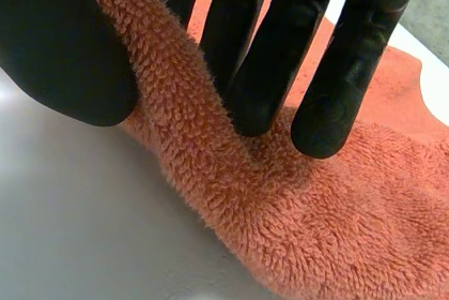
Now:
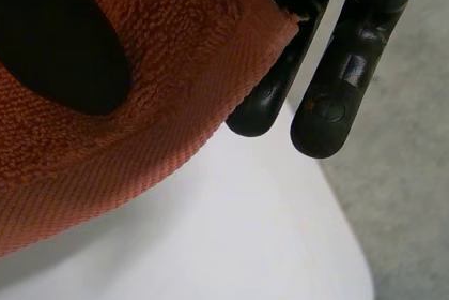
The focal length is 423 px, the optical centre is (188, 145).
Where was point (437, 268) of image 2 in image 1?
out of view
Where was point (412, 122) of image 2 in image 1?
out of view
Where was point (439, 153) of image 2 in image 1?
out of view
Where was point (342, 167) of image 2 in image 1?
out of view
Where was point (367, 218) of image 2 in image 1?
out of view
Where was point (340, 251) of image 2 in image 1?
out of view
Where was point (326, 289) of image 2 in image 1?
out of view
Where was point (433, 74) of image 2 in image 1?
out of view
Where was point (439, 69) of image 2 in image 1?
out of view
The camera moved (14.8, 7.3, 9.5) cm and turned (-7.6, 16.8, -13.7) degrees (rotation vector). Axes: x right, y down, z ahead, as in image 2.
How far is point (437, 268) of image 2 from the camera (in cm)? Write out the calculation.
Same point in image 1: out of view, so can't triangulate
Depth ≈ 52.2 cm
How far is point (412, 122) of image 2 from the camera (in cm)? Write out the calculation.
Same point in image 1: out of view, so can't triangulate
Depth ≈ 49.8 cm
